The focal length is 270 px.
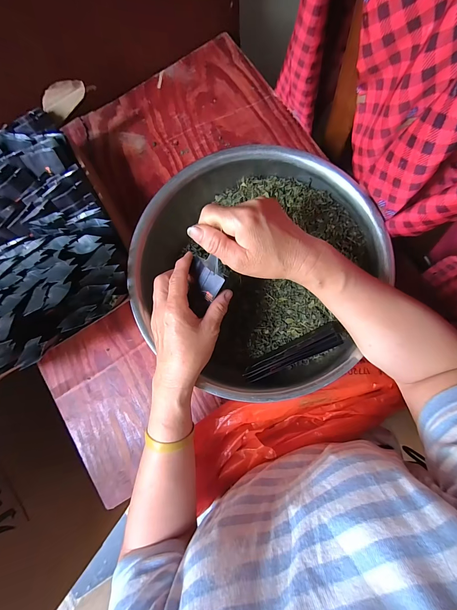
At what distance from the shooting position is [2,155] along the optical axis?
1.335ft

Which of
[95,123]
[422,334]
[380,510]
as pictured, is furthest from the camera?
[95,123]

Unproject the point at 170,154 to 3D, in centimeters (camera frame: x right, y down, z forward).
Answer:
(-10.7, -27.6, 50.1)

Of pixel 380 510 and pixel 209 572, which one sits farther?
pixel 209 572

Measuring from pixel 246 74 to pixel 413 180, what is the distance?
0.416 meters

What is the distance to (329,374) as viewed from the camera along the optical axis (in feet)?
1.087

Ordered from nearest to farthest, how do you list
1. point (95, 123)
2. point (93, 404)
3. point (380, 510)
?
point (380, 510)
point (93, 404)
point (95, 123)

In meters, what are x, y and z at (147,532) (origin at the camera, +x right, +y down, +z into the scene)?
(-0.092, 0.256, 0.308)

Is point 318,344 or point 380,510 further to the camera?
point 318,344

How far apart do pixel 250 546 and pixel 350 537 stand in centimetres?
9.1

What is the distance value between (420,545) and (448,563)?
16 millimetres

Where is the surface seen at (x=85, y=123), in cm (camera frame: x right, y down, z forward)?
(-27.1, -34.4, 51.7)

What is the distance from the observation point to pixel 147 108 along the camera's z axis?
1.701 feet

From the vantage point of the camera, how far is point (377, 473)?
0.785 ft

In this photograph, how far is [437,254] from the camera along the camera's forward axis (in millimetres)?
525

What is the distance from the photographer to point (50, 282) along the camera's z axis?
34.2cm

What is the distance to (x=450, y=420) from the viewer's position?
0.248m

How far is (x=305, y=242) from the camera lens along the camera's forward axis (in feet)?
0.896

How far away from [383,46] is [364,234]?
190 millimetres

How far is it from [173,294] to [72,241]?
169 mm

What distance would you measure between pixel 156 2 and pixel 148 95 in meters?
0.255

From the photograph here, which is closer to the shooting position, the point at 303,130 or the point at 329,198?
the point at 329,198

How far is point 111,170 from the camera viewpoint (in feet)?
1.657
